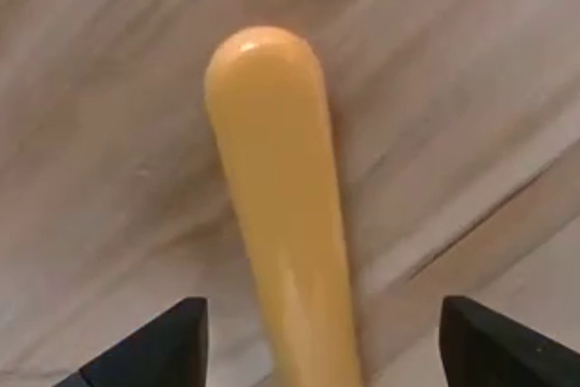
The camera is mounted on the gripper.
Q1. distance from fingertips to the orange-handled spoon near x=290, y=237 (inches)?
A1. About 0.7 in.

